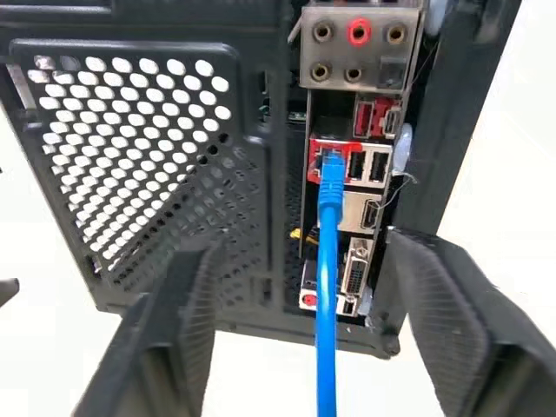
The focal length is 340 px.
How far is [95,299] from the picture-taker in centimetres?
21.7

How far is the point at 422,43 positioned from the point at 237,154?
0.079 metres

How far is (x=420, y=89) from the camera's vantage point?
125 millimetres

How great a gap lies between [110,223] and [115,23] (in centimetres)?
9.9

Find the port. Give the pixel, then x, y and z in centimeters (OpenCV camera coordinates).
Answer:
(322,161), at (2.0, -1.9, 13.7)

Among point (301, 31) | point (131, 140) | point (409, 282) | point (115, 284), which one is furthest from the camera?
point (115, 284)

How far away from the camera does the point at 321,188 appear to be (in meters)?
0.125

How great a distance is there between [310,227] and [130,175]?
87 mm

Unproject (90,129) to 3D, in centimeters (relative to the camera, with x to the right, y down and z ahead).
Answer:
(-7.9, -3.4, 14.7)

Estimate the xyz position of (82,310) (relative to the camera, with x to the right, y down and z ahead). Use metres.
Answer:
(-0.130, 0.069, 0.229)

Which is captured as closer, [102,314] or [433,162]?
[433,162]

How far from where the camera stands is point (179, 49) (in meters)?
0.121

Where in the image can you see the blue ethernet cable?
(325,287)

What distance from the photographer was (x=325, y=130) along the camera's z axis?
136mm

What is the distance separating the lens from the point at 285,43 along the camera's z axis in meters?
0.116

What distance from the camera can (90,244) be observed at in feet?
0.623

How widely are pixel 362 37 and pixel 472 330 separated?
0.094 meters

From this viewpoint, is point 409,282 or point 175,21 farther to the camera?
point 175,21

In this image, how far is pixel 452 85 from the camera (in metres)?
0.119
